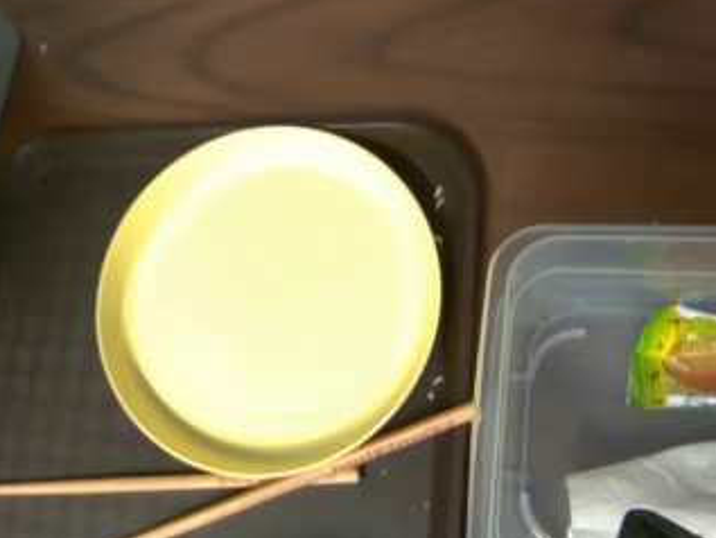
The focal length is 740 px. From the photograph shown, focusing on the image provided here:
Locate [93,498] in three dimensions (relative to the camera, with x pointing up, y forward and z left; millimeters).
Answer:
(-126, 381, 145)

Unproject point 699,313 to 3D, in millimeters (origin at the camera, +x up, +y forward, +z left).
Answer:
(-19, 326, -138)

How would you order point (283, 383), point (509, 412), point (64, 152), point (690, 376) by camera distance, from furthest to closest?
point (64, 152) > point (283, 383) > point (509, 412) > point (690, 376)

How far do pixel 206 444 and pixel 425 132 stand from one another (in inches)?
7.92

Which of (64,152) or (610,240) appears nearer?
(610,240)

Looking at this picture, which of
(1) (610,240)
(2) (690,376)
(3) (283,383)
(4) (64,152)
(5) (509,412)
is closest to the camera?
(1) (610,240)

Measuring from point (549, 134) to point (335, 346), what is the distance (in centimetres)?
15.2

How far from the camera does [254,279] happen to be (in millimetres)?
397

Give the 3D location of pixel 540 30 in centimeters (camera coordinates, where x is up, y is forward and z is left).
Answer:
(12.4, 40.8, -9.3)

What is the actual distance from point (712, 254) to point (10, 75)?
16.73 inches

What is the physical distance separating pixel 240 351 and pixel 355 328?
0.207ft

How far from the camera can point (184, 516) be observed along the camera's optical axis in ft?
1.21

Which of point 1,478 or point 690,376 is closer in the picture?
point 690,376

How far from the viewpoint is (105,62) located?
460mm

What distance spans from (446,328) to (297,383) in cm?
8.0

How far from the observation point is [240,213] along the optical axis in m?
0.41

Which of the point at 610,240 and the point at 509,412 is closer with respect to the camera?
the point at 610,240

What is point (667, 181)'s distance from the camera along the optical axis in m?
0.37

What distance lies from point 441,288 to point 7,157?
0.29m

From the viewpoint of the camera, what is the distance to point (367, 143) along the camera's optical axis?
408 mm

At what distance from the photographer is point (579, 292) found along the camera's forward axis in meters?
0.35

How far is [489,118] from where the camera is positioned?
400mm

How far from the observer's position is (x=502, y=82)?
1.326ft
